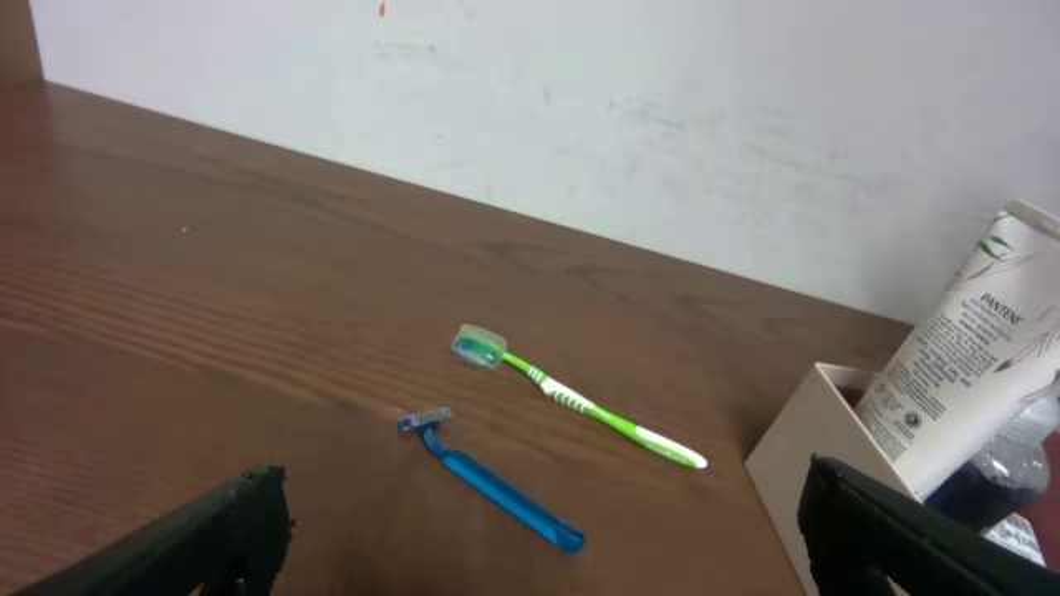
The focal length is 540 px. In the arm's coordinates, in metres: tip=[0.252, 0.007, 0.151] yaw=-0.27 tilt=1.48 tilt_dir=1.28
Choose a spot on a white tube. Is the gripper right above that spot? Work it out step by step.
White tube: at (978, 358)
Where the gripper would land: below the picture
Offset right in the picture ≈ 0.208 m
Offset up in the picture ≈ 0.125 m
Picture right, in the arm's axes = (cos(yaw), sin(yaw)) = (cos(-0.27), sin(-0.27)) = (0.964, -0.267)
Picture up, in the arm's axes = (-sin(yaw), cos(yaw)) = (0.267, 0.964)
Move = offset right × picture right + offset up × picture up = 0.208 × (0.964, -0.267) + 0.125 × (0.267, 0.964) = (0.234, 0.065) m
New position = tip + move = (0.252, 0.007) + (0.234, 0.065) = (0.486, 0.072) m
Distance to move = √(0.234² + 0.065²) = 0.243 m
Lined up (within 0.02 m)? 0.243 ≥ 0.02, so no
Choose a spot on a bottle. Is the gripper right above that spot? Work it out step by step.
Bottle: at (999, 482)
Where the gripper would land: below the picture
Offset right in the picture ≈ 0.257 m
Offset up in the picture ≈ 0.113 m
Picture right, in the arm's axes = (cos(yaw), sin(yaw)) = (cos(-0.27), sin(-0.27)) = (0.964, -0.267)
Picture up, in the arm's axes = (-sin(yaw), cos(yaw)) = (0.267, 0.964)
Move = offset right × picture right + offset up × picture up = 0.257 × (0.964, -0.267) + 0.113 × (0.267, 0.964) = (0.278, 0.040) m
New position = tip + move = (0.252, 0.007) + (0.278, 0.040) = (0.530, 0.047) m
Distance to move = √(0.278² + 0.040²) = 0.281 m
Lined up (within 0.02 m)? 0.281 ≥ 0.02, so no
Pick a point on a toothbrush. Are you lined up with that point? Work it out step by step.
Toothbrush: at (481, 346)
Where the gripper would land: below the picture
Offset right in the picture ≈ 0.006 m
Offset up in the picture ≈ 0.238 m
Picture right, in the arm's axes = (cos(yaw), sin(yaw)) = (cos(-0.27), sin(-0.27)) = (0.964, -0.267)
Picture up, in the arm's axes = (-sin(yaw), cos(yaw)) = (0.267, 0.964)
Move = offset right × picture right + offset up × picture up = 0.006 × (0.964, -0.267) + 0.238 × (0.267, 0.964) = (0.069, 0.228) m
New position = tip + move = (0.252, 0.007) + (0.069, 0.228) = (0.321, 0.235) m
Distance to move = √(0.069² + 0.228²) = 0.238 m
Lined up (within 0.02 m)? 0.238 ≥ 0.02, so no
